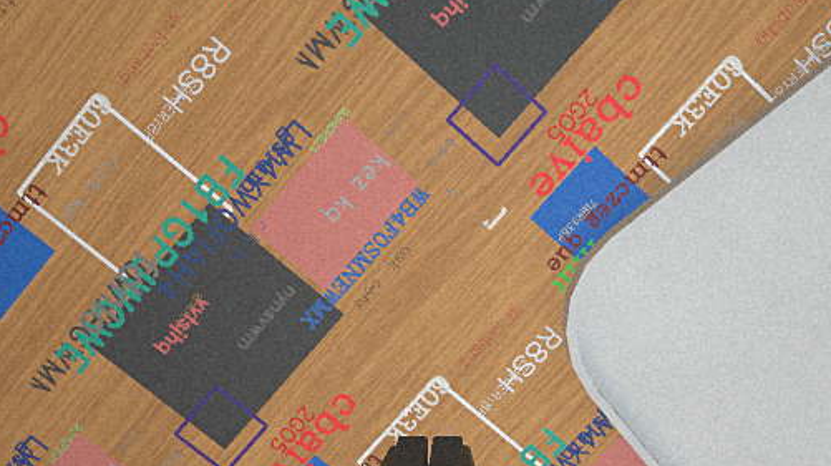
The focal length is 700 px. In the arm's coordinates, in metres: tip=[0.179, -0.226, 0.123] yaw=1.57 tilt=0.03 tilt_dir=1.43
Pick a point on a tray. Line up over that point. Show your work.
Tray: pixel (825, 297)
Spot straight below the gripper: (442, 302)
Error right in the picture ≈ 0.153 m
Error up in the picture ≈ 0.001 m
Picture right, in the arm's axes = (cos(yaw), sin(yaw)) = (cos(1.57), sin(1.57)) = (0.001, 1.000)
Picture up, in the arm's axes = (-sin(yaw), cos(yaw)) = (-1.000, 0.001)
Move = error right × picture right + error up × picture up = 0.153 × (0.001, 1.000) + 0.001 × (-1.000, 0.001) = (-0.001, 0.153) m
Target = tip + move = (0.179, -0.226) + (-0.001, 0.153) = (0.178, -0.073) m
Length of the move = √((-0.001)² + 0.153²) = 0.153 m
Lined up before the move (within 0.02 m)? 0.153 ≥ 0.02, so no
